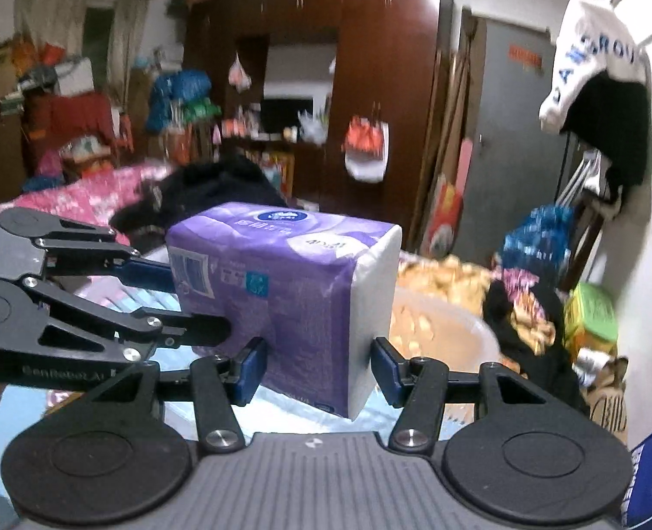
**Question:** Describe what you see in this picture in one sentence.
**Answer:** A black gripper holds a purple and white plastic-wrapped pack in a cluttered room with a bed, dark wooden cabinets and piles of clothes and bags.

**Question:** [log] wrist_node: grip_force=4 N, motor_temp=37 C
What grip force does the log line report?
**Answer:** 4 N

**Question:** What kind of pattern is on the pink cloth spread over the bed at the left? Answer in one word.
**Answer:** Floral

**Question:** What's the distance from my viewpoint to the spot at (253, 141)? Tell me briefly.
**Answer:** Its depth is about 275 cm.

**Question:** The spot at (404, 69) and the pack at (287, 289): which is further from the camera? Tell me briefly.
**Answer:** The spot at (404, 69), I'd say.

